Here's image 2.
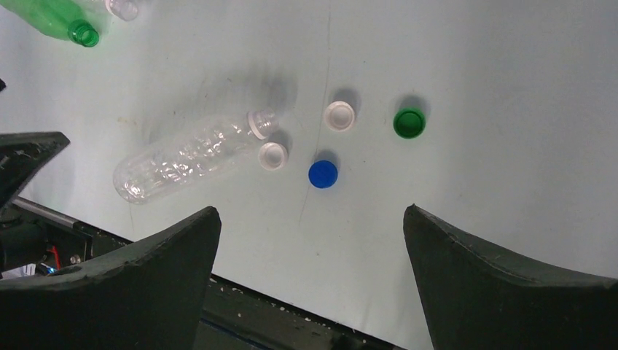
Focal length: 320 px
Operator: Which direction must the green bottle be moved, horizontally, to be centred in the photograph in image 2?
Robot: right
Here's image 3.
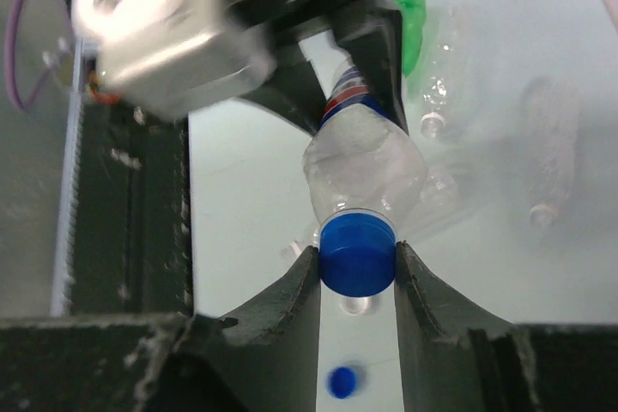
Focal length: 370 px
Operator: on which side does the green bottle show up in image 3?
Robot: right
